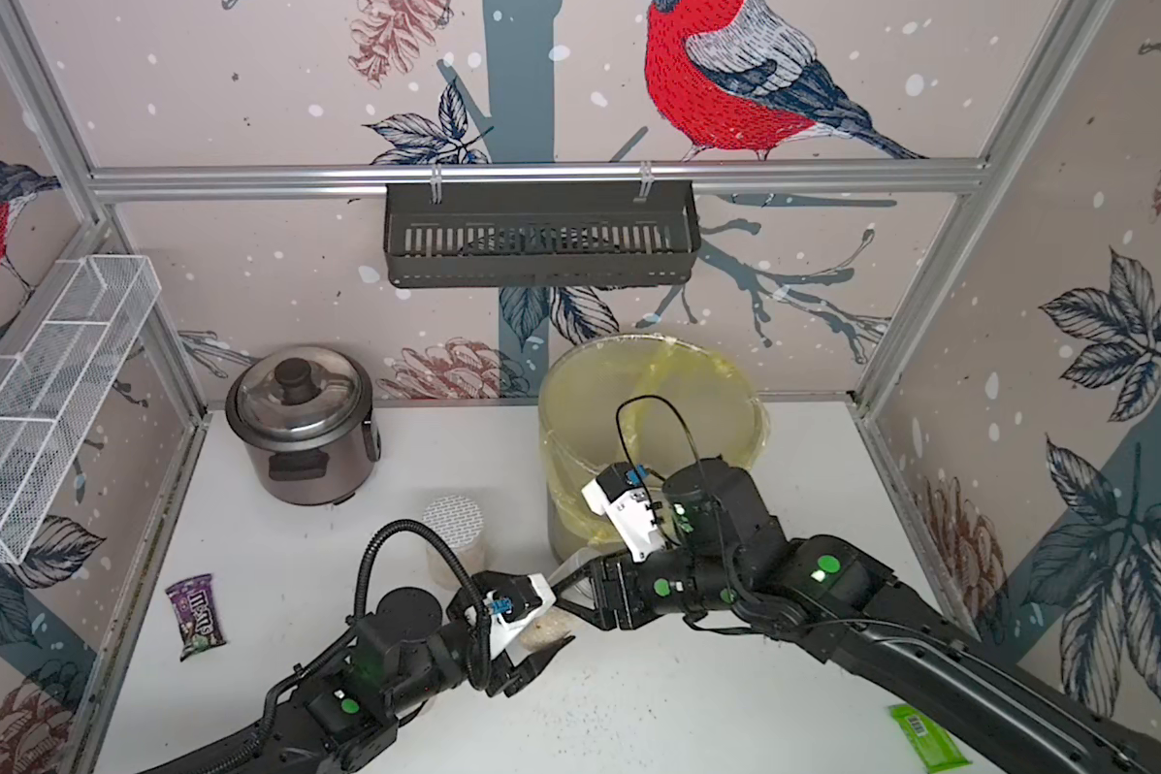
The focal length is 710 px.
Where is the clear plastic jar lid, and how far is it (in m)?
(724, 699), 0.899 m
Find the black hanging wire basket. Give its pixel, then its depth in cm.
(438, 237), 95.6 cm
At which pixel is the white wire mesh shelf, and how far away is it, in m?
(107, 292), 0.951 m
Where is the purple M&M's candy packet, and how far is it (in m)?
(193, 599), 0.977 m
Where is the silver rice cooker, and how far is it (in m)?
(303, 414), 0.982 m
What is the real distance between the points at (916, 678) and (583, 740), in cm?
47.7
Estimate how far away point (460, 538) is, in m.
0.916
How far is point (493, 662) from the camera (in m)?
0.664
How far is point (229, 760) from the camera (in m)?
0.515
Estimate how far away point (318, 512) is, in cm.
109.1
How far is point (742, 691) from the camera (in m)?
0.912
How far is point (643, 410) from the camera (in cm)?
98.3
